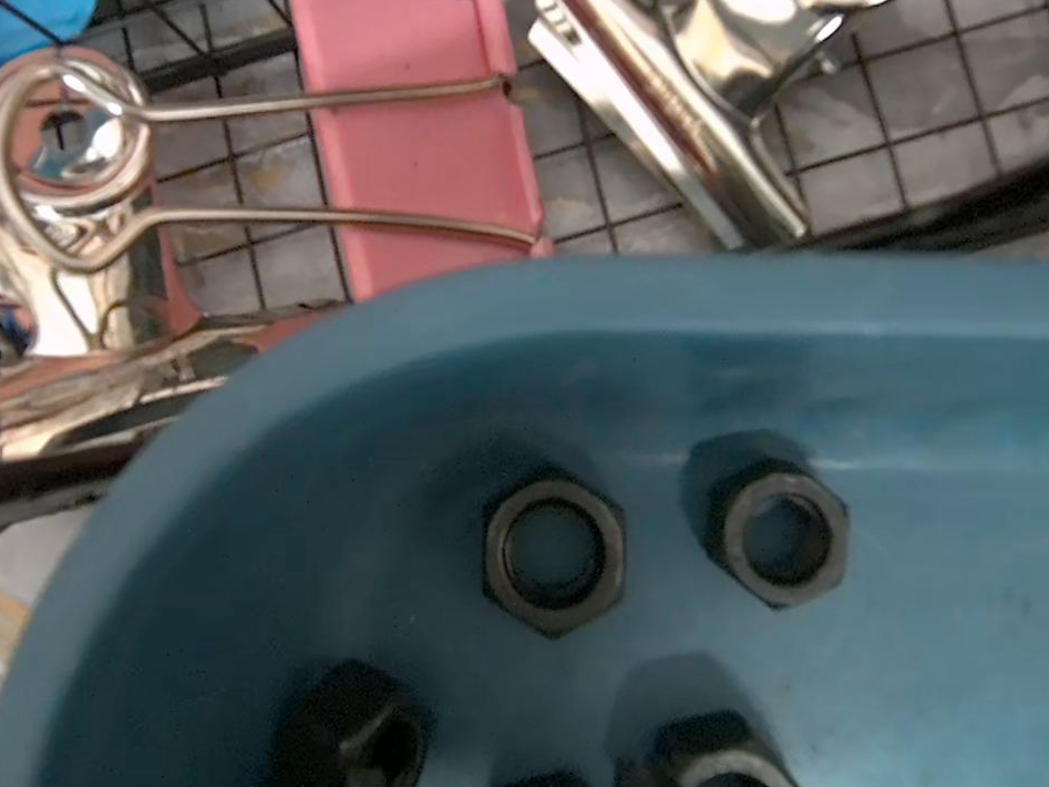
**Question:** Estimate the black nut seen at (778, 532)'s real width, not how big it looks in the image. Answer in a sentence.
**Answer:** The width of the black nut seen at (778, 532) is 21 mm.

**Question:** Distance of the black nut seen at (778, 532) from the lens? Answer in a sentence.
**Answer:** The camera sees the black nut seen at (778, 532) at a depth of 104 mm.

